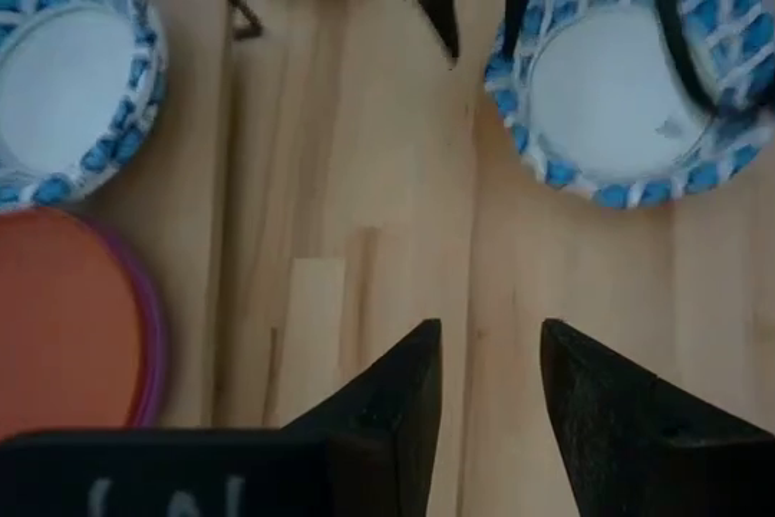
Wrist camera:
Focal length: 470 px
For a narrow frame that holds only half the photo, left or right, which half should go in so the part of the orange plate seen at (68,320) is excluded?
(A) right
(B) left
(A) right

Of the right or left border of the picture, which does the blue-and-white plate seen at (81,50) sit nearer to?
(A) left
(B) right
(A) left

